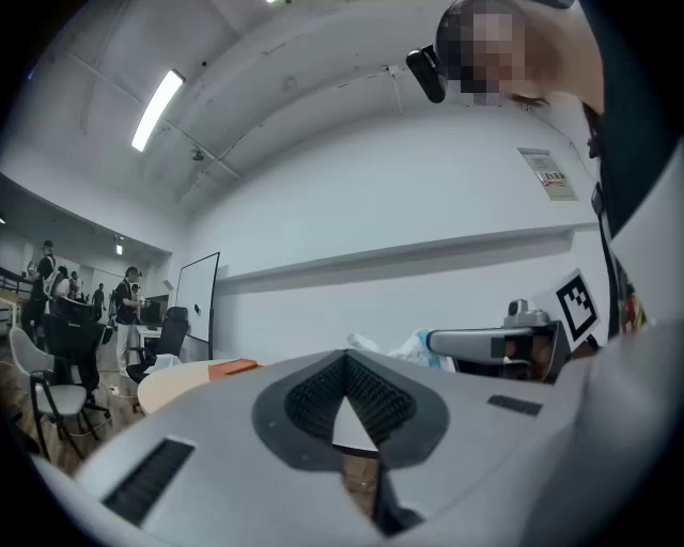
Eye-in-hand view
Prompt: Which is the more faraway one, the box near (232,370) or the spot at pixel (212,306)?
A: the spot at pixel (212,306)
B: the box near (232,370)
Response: A

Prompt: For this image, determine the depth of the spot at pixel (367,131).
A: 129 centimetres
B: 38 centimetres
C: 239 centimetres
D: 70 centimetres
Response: A

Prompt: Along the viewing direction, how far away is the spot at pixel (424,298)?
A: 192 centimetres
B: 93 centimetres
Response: B

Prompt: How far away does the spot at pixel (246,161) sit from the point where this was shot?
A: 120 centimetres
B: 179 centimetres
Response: B

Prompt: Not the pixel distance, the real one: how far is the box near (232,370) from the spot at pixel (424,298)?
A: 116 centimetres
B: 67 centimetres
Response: A

